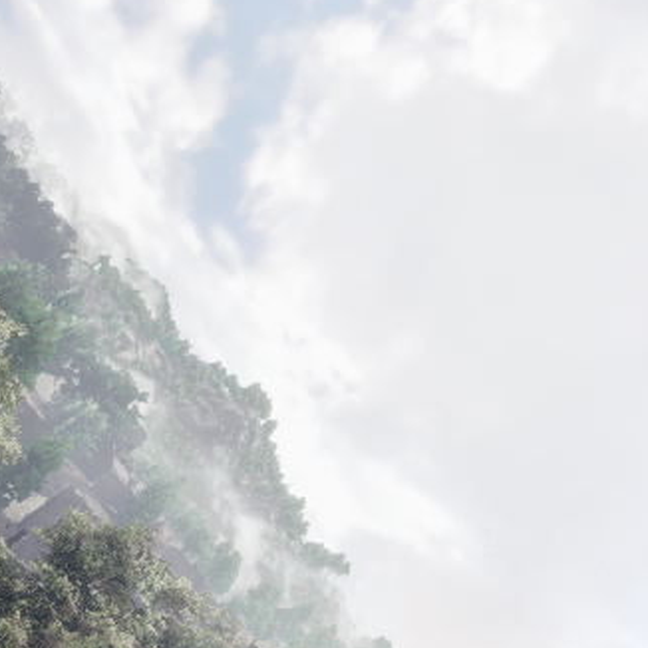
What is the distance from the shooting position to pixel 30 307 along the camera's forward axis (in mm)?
34416

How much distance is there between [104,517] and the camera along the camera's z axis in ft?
239

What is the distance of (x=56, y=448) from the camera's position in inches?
1656

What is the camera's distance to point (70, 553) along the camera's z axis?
14320 mm

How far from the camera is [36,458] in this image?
4149cm

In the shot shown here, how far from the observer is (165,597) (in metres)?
17.0
